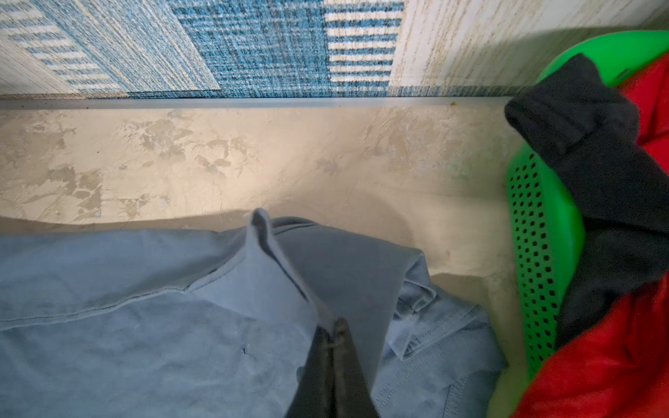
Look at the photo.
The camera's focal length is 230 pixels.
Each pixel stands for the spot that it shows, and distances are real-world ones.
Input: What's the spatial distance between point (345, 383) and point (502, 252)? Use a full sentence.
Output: The distance of point (345, 383) from point (502, 252) is about 22.3cm.
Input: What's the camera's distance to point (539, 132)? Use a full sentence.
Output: The depth of point (539, 132) is 12.5cm.
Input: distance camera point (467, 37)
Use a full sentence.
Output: Point (467, 37) has a depth from the camera of 22.2cm.
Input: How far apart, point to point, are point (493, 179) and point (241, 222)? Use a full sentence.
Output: Going straight from point (493, 179) to point (241, 222) covers 26.2cm.
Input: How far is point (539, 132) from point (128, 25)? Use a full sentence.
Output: Point (539, 132) and point (128, 25) are 35.3cm apart.
